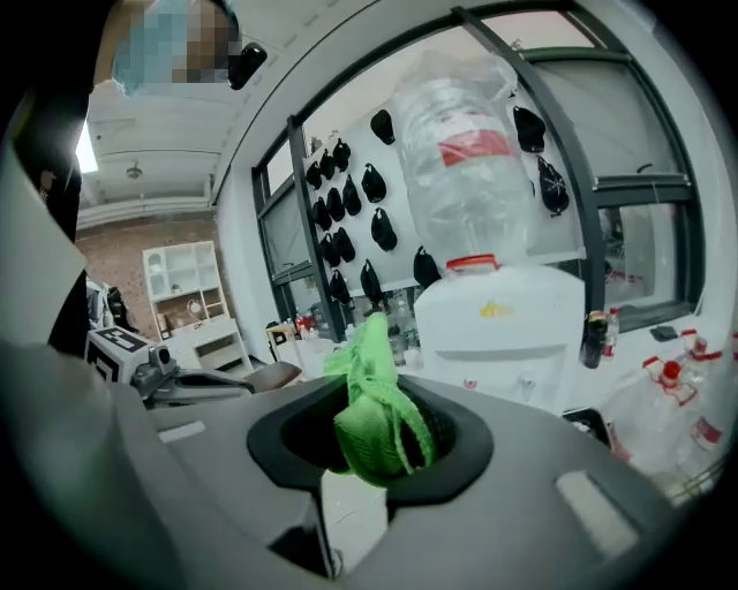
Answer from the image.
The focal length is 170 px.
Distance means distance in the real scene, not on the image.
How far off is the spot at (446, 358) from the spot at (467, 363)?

About 4 cm

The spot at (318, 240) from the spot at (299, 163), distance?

About 74 cm

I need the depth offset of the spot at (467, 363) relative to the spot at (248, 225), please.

About -141 cm

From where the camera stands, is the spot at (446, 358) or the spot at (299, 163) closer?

The spot at (446, 358)

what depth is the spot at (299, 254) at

About 149 cm

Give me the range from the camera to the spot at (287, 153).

About 145 cm

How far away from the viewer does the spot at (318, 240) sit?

About 134 cm

